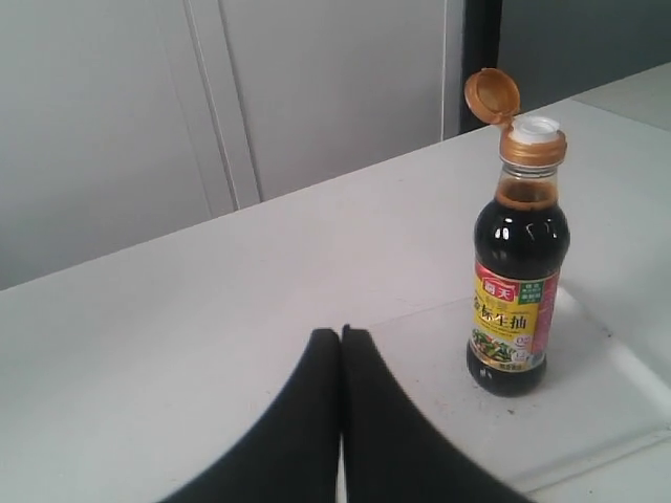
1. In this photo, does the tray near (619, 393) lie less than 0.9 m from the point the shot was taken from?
yes
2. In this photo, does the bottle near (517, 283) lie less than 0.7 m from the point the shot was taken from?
yes
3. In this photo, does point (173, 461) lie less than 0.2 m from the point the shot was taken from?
no
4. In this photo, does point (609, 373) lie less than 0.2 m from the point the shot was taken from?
no
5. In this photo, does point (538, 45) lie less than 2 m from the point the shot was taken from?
yes
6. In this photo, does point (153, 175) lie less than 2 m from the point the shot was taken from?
yes
